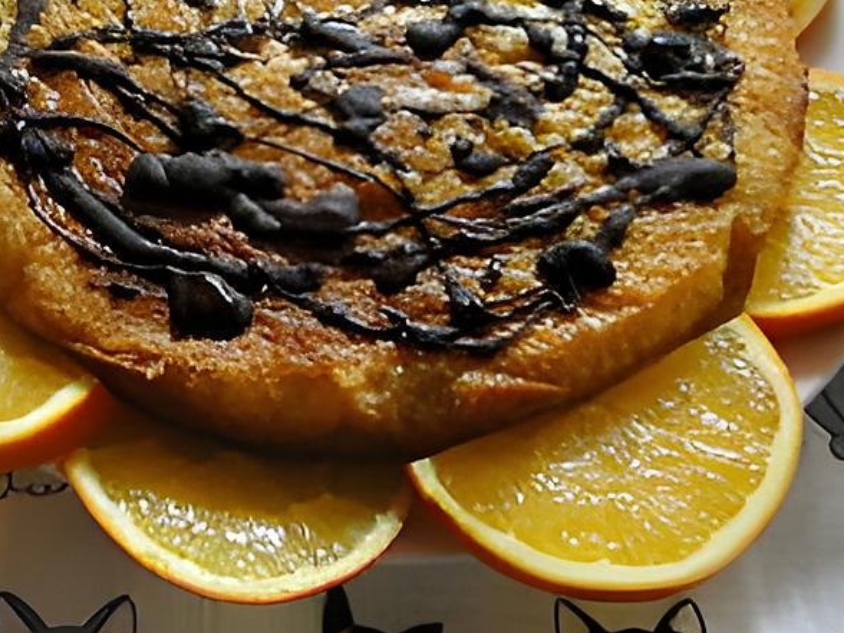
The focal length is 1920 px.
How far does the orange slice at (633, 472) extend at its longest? 70 mm
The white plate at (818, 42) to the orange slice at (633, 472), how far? 125 mm
